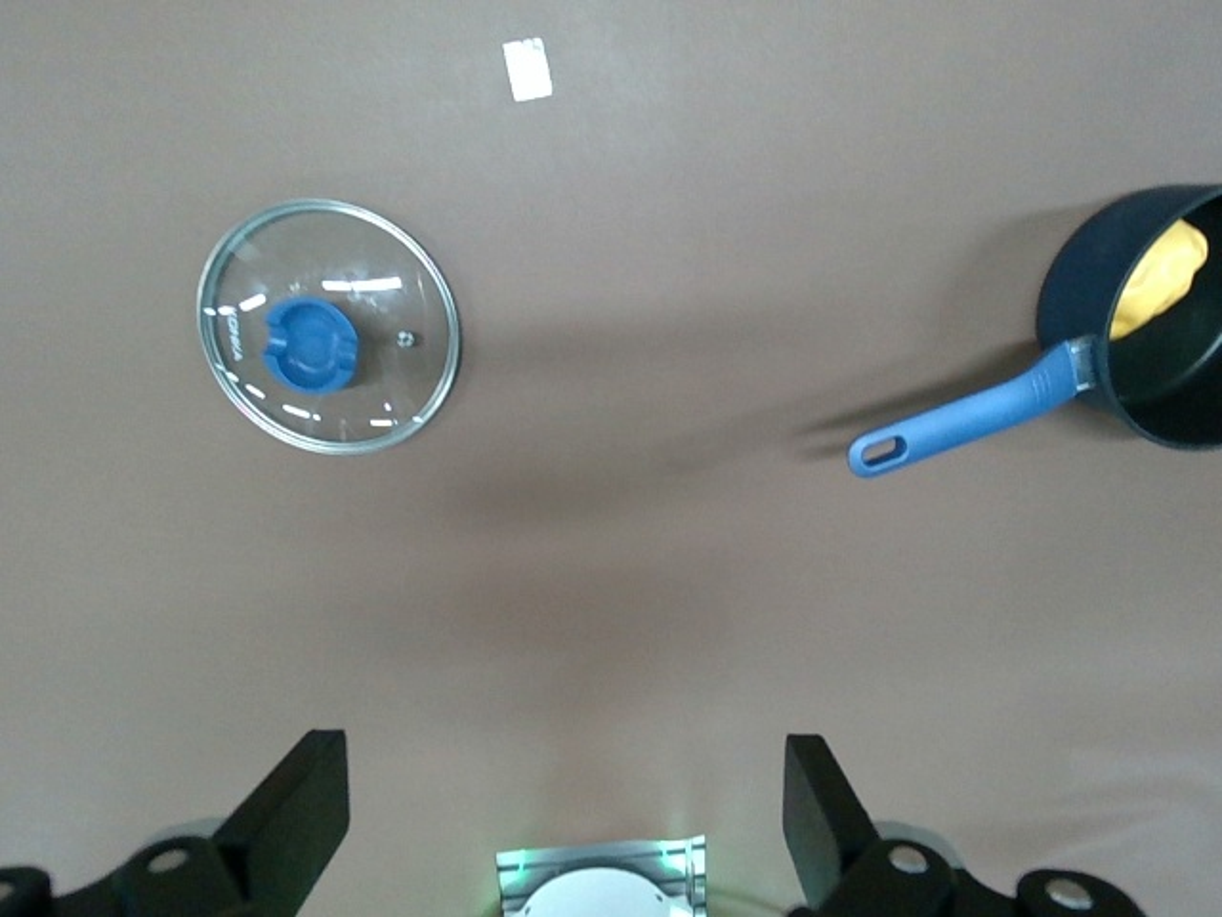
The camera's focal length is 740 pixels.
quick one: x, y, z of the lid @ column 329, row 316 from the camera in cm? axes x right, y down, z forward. (-17.6, -9.2, 45.1)
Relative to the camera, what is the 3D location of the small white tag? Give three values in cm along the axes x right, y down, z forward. (-5.7, -25.0, 44.8)
